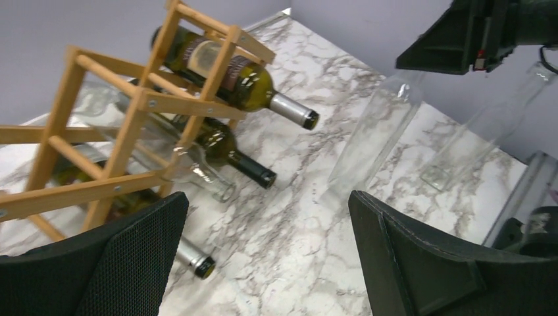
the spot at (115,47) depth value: 57.6 cm
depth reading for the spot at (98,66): 31.0 cm
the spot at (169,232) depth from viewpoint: 12.5 cm
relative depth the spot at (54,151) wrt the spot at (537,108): -22.7 cm
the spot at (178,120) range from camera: 39.8 cm
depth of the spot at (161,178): 35.6 cm
